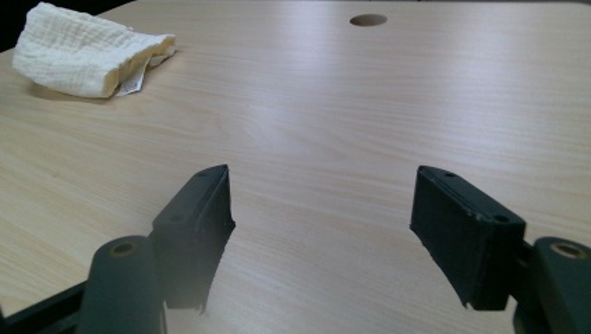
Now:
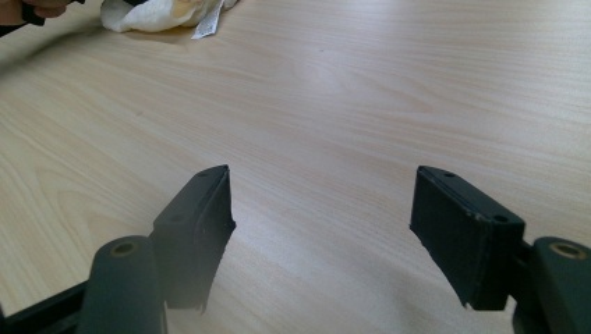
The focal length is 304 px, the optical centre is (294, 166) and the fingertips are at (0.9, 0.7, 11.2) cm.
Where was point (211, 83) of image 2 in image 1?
[137, 140]
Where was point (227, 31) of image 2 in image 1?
[156, 87]
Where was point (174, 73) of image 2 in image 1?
[98, 131]
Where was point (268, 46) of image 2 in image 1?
[196, 102]
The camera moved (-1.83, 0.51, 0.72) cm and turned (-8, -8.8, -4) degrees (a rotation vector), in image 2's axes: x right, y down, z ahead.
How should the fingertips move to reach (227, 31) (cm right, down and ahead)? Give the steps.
In image 1: (156, 87)
Lens distortion: small
With the camera's turn undone = (156, 87) rotated by (8, 8.8, 4) degrees = (211, 37)
Shift in x = 211 − 227 = -16 px
Pixels from centre = 211 − 294 = -83 px
Depth = (focal length × move right − pixels from centre × move ahead) ÷ shift = (304 × (-1.83) − (-83) × 0.72) ÷ (-16) = (-556.32 − (-59.76)) ÷ (-16) = -496.56 ÷ (-16) = 31.0 cm
Right of the camera = (x − centre x) × depth ÷ focal length = (227 − 294) × 31.0 ÷ 304 = -6.8 cm
Down from the camera = (y − centre y) × depth ÷ focal length = (31 − 166) × 31.0 ÷ 304 = -13.8 cm
From the fingertips = (right, down, depth) − fingertips = (-6.8, -13.8, 31.0) − (0.9, 0.7, 11.2) = (-7.7, -14.5, 19.8) cm
If I closed now, would that point be between the fingertips? no
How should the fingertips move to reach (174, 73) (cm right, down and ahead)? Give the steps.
In image 1: (98, 131)
Lens distortion: small, but the parallax is too slight for a reliable depth
Depth ≈ 28.0 cm
Right of the camera = (x − centre x) × depth ÷ focal length = (174 − 294) × 28.0 ÷ 304 = -11.1 cm
Down from the camera = (y − centre y) × depth ÷ focal length = (73 − 166) × 28.0 ÷ 304 = -8.6 cm
From the fingertips = (right, down, depth) − fingertips = (-11.1, -8.6, 28.0) − (0.9, 0.7, 11.2) = (-12.0, -9.3, 16.8) cm
If I closed now, would that point be between the fingertips? no
